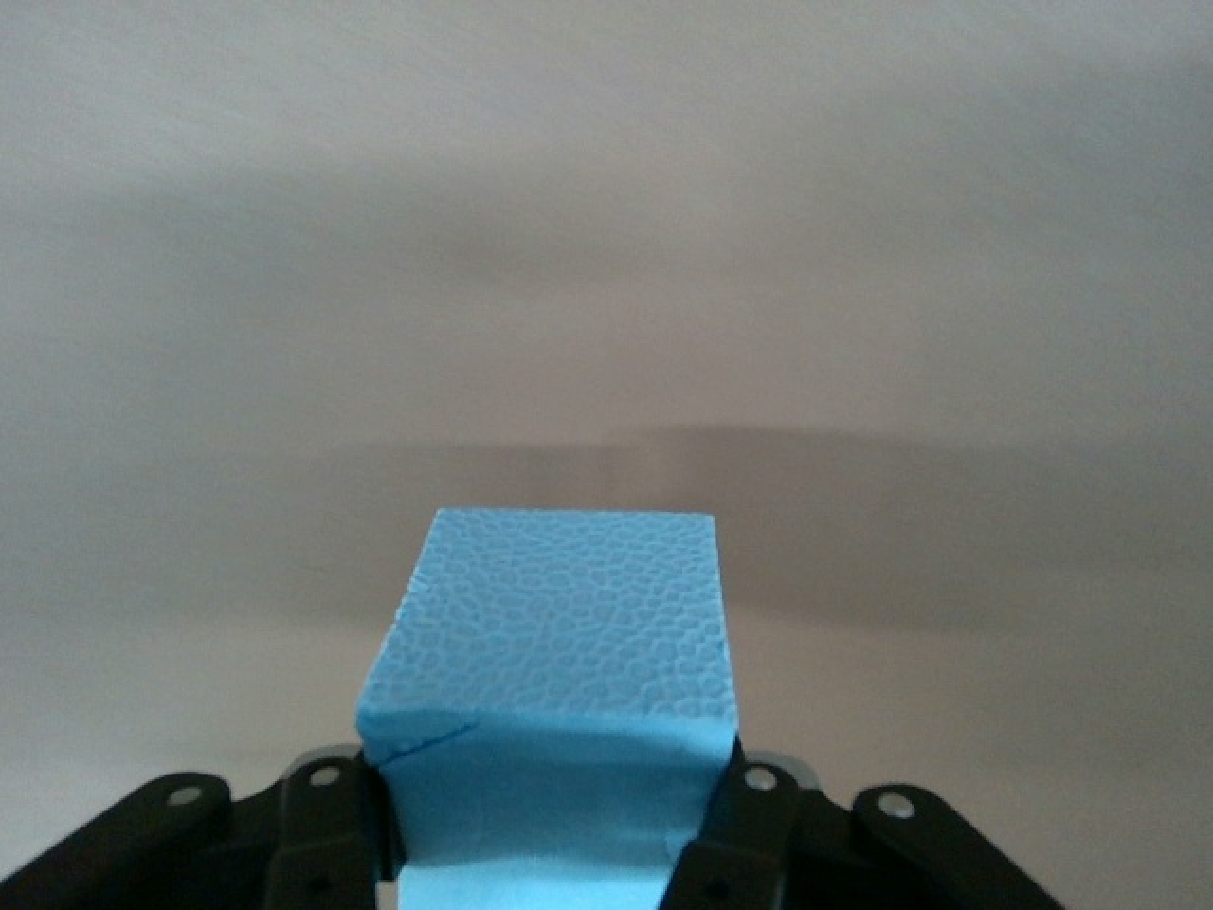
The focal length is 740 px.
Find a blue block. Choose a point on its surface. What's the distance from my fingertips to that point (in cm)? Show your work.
Where the fingertips would meet: pixel (566, 740), depth ≈ 16.4 cm
Blue block: pixel (550, 706), depth ≈ 11.6 cm
Forward = object depth - fingertip depth = 11.6 - 16.4 = -4.8 cm
Right of the fingertips ≈ 0.1 cm
Down from the fingertips ≈ -2.4 cm
Total distance = sqrt(forward^2 + right^2 + down^2) = sqrt((-4.8)^2 + 0.1^2 + (-2.4)^2) = 5.4 cm
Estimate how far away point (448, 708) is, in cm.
11.5
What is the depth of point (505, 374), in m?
0.207
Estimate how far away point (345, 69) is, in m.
0.177
